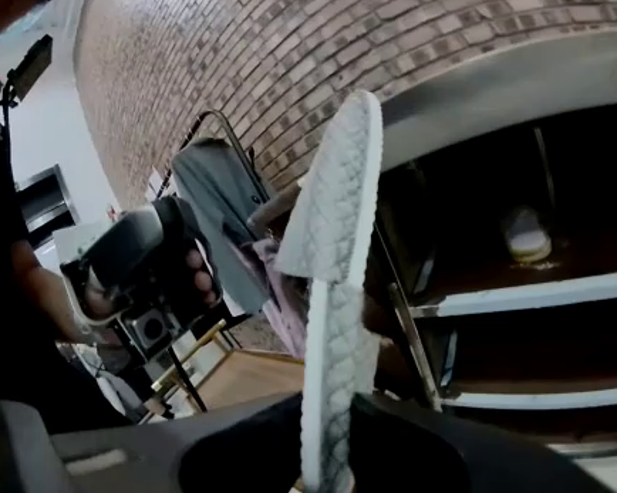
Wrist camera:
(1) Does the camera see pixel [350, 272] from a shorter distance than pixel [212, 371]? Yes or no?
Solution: Yes.
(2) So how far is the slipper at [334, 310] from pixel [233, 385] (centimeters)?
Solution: About 70.4 cm.
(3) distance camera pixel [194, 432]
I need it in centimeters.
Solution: About 4.5 cm.
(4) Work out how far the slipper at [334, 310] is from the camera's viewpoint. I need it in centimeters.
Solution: About 8.4 cm.
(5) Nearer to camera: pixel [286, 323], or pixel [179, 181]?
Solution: Pixel [179, 181].
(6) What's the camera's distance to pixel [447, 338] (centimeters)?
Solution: About 53.4 cm.
